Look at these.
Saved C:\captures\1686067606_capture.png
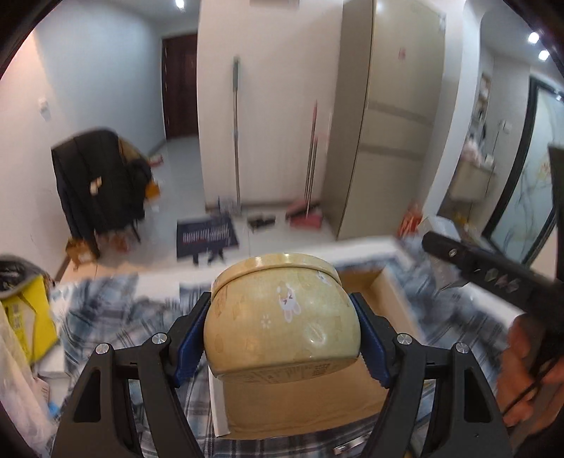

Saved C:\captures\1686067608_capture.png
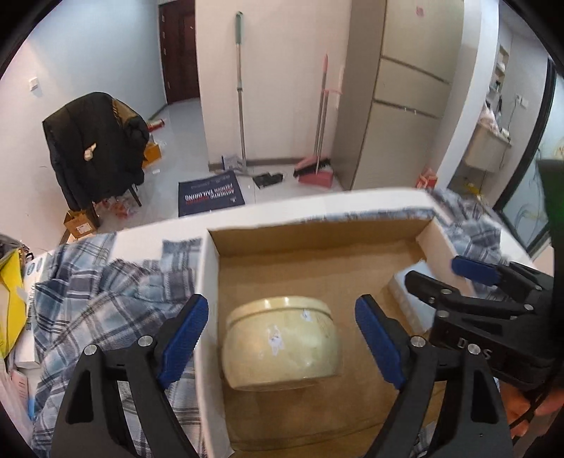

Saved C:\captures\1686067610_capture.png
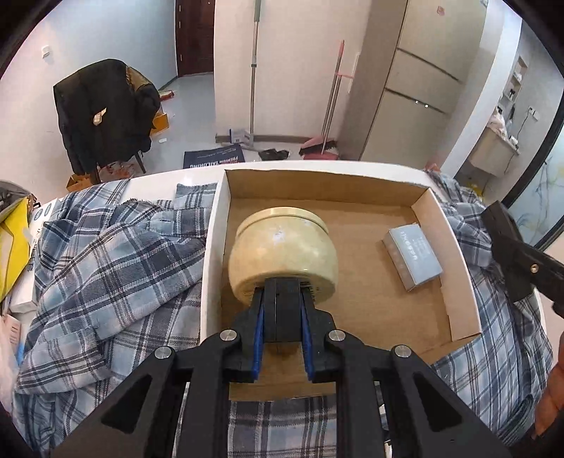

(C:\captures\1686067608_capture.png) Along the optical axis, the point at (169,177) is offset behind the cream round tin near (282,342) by 1.42 m.
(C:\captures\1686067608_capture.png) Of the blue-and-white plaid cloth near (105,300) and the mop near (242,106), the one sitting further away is the mop.
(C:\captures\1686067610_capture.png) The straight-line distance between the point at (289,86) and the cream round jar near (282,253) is 1.46 m.
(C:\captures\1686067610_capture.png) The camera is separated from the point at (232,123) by 1.41 m.
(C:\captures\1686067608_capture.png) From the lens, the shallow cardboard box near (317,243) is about 0.21 m away.
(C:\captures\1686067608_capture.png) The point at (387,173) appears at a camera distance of 1.22 m.
